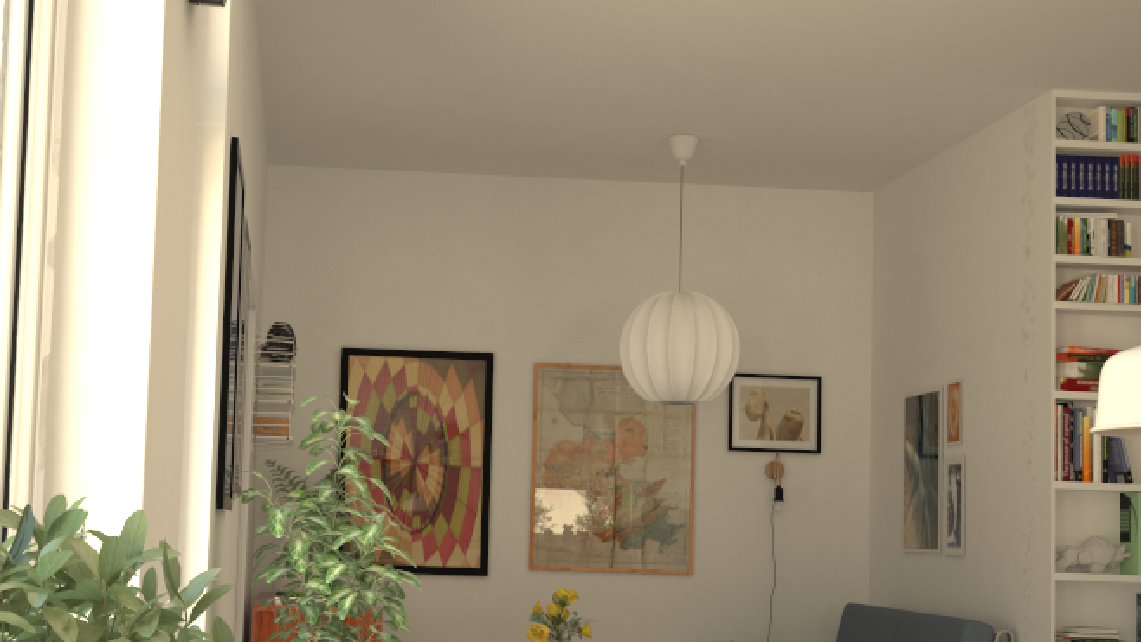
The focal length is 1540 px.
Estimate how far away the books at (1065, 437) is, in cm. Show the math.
Endpoints: (1068, 402), (1067, 481)
Physical span ≈ 31.8 cm
Apparent span = √((1068 − 1067)² + (481 − 402)²) = 79 px
Distance from the camera = focal length × physical span ÷ apparent span = 1540 × 31.8 ÷ 79 = 619.9 cm
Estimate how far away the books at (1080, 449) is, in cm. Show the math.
Endpoints: (1079, 410), (1080, 480)
Physical span ≈ 28.3 cm
Apparent span = √((1080 − 1079)² + (480 − 410)²) = 70 px
Distance from the camera = focal length × physical span ÷ apparent span = 1540 × 28.3 ÷ 70 = 622.6 cm
